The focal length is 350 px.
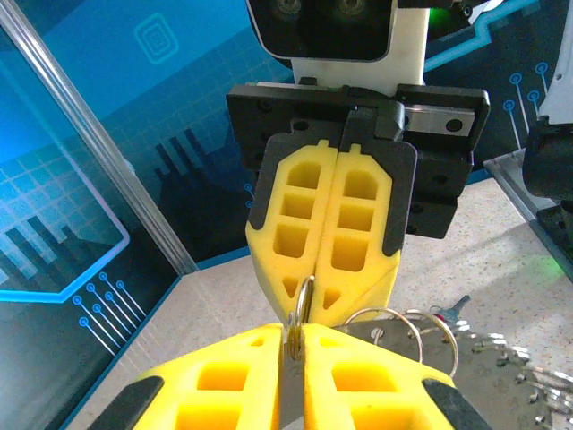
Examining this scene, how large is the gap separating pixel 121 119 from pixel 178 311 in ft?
1.44

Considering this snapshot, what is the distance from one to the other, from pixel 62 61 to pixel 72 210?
324 mm

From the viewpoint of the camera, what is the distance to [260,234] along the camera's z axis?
113 mm

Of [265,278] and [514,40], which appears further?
[514,40]

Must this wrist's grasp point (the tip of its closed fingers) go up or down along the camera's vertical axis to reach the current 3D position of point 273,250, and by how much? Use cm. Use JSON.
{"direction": "up", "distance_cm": 2.3}

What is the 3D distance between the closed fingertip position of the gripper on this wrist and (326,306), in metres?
0.02

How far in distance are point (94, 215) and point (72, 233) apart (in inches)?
2.68

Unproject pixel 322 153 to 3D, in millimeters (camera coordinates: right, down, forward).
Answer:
(12, -21, 120)

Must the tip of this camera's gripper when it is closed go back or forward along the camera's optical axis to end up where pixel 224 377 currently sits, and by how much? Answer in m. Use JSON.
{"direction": "back", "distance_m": 0.021}

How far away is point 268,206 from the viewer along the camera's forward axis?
11.6 centimetres

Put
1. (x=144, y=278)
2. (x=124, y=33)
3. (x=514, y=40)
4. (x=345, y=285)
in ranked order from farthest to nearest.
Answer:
(x=144, y=278) > (x=124, y=33) > (x=514, y=40) > (x=345, y=285)

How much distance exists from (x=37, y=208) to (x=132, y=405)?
2.434 ft

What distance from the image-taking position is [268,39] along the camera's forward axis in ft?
0.37

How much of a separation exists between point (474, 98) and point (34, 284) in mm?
718

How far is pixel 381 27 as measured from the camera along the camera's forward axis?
0.328ft

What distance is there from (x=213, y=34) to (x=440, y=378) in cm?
70.1

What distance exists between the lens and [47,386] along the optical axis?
57.0cm

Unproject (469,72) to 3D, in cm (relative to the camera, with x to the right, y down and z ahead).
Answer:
(30.1, -23.4, 56.7)

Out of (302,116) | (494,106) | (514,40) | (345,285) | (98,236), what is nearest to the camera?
(345,285)

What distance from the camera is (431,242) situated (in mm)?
510

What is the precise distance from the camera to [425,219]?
158 mm

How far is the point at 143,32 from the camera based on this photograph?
667 mm

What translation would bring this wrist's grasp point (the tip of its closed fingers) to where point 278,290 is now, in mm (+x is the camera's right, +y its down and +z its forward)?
(-4, -11, 13)

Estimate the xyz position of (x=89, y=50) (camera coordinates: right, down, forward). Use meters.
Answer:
(-0.405, -0.337, 0.710)

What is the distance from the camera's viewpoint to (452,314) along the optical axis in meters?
0.38

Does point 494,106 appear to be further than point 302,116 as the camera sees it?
Yes

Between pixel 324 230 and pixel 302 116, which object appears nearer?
pixel 324 230
